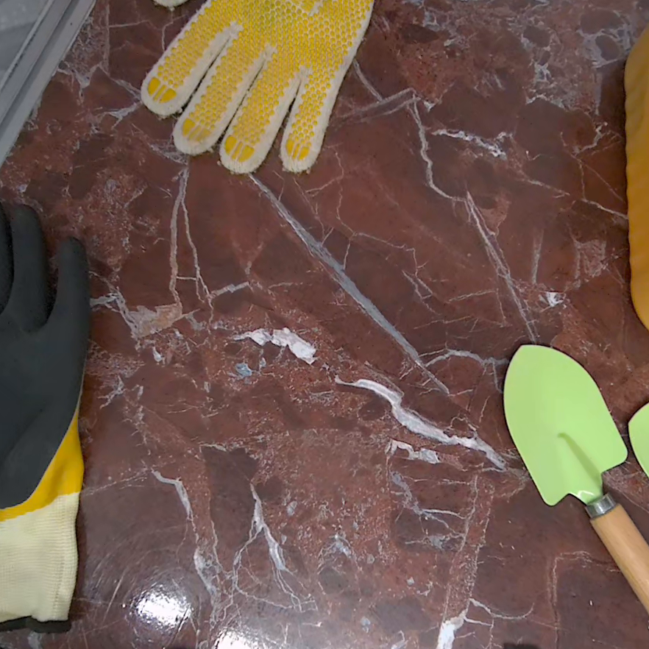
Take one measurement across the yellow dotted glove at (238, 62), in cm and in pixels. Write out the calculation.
Real size: about 13.1 cm
Opposite edges: (157, 62), (350, 62)
Size in pixels = 350 - 157 = 193 px
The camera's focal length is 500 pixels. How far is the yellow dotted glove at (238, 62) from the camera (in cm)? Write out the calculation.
Depth = focal length * real size / size in pixels = 500 * 13.1 / 193 = 33.9 cm
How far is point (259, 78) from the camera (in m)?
0.338
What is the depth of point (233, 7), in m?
0.342
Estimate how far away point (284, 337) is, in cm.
33.1
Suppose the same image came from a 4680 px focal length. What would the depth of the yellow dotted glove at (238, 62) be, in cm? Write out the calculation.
Depth = focal length * real size / size in pixels = 4680 * 13.1 / 193 = 317.7 cm
